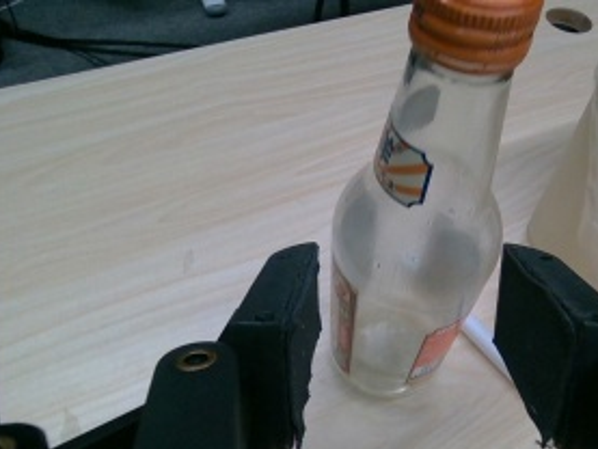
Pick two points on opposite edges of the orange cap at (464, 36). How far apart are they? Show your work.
True size: about 2.9 cm
Endpoints: (411, 36), (532, 36)
Apparent size = 532 - 411 = 121 px
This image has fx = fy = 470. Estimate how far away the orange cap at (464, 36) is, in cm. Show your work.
Depth = focal length * true size / apparent size = 470 * 2.9 / 121 = 11.3 cm
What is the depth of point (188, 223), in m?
0.31
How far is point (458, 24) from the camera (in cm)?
10.7
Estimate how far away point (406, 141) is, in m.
0.14
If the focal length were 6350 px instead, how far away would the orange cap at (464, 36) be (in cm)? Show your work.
Depth = focal length * true size / apparent size = 6350 * 2.9 / 121 = 152.2 cm
